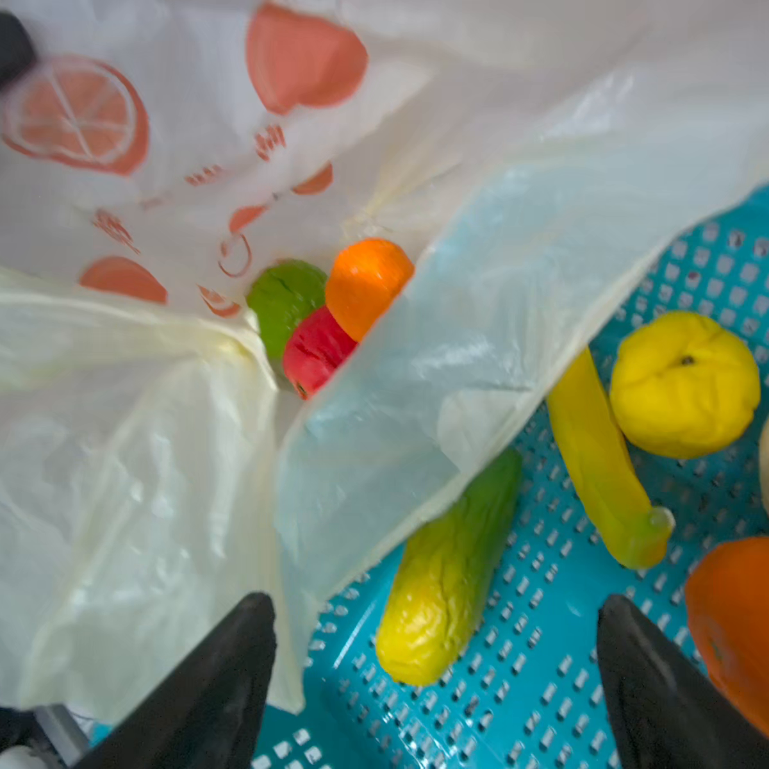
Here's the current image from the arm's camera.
1. If you compare how far the red ball at column 316, row 354 and the yellow round fruit at column 682, row 386 are from the gripper's fingertips, which one is closer? Return JSON.
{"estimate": "yellow round fruit"}
2. which is closer to the gripper fingertips, the orange at column 365, row 283 or the green ball at column 286, row 306? Return JSON.
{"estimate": "orange"}
3. which way do i move the gripper sideways to line up with the banana? Return JSON.
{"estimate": "right"}
